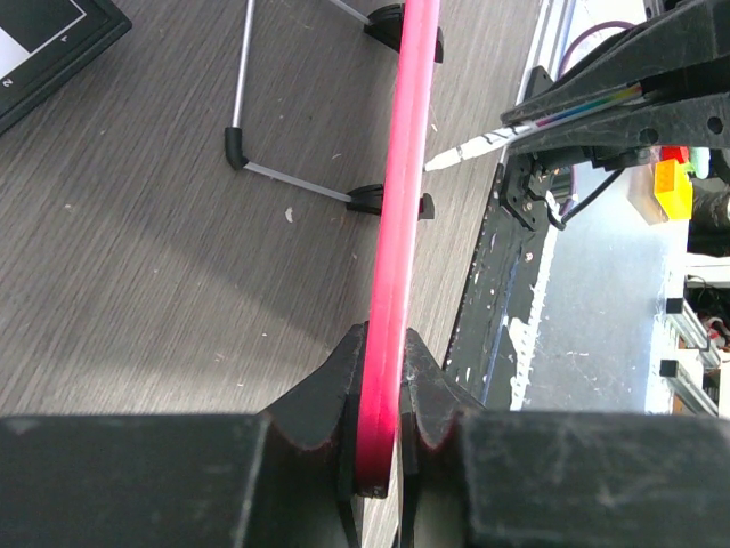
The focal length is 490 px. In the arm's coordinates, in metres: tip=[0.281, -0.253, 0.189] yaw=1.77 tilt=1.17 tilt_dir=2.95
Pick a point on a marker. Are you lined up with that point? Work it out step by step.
Marker: at (500, 137)
Spot straight below the gripper: (175, 343)
Error right in the picture ≈ 0.122 m
Error up in the picture ≈ 0.113 m
Picture right, in the arm's axes = (cos(yaw), sin(yaw)) = (cos(1.77), sin(1.77)) = (-0.198, 0.980)
Picture up, in the arm's axes = (-sin(yaw), cos(yaw)) = (-0.980, -0.198)
Move = error right * picture right + error up * picture up = 0.122 * (-0.198, 0.980) + 0.113 * (-0.980, -0.198) = (-0.135, 0.097) m
Target = tip + move = (0.281, -0.253) + (-0.135, 0.097) = (0.146, -0.156) m
Distance to move = sqrt((-0.135)^2 + 0.097^2) = 0.166 m
Lined up (within 0.02 m)? 0.166 >= 0.02, so no
